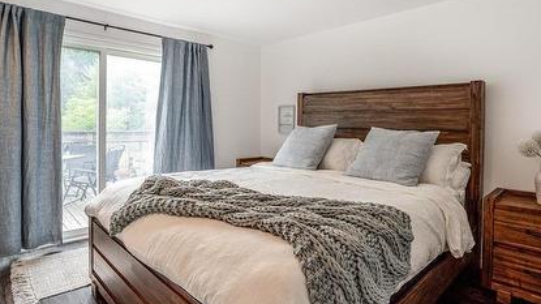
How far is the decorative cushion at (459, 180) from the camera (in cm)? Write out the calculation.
Endpoints: (467, 162), (459, 201)
Physical size ≈ 29.4 cm
Apparent size = √((467 − 459)² + (201 − 162)²) = 40 px
Focal length ≈ 320 px
Depth = focal length × physical size ÷ apparent size = 320 × 29.4 ÷ 40 = 235.2 cm
